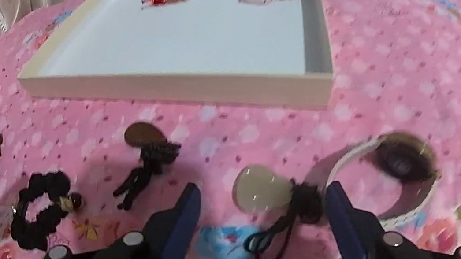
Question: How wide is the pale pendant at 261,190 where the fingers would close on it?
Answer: 3.8 centimetres

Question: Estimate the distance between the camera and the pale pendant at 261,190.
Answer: 17.2 centimetres

